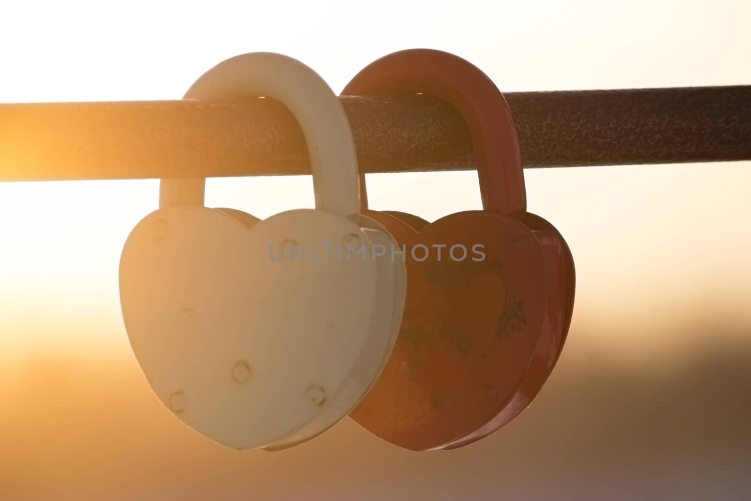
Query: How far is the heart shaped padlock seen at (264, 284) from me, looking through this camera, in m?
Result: 0.214
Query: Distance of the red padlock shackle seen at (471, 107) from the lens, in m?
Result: 0.244
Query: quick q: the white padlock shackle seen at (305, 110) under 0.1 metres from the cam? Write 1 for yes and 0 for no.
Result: 0
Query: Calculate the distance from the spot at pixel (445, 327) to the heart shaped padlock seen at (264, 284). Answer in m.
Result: 0.048
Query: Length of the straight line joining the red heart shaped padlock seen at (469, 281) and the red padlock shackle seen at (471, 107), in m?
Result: 0.038
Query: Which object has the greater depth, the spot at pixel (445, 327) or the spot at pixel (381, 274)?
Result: spot at pixel (445, 327)
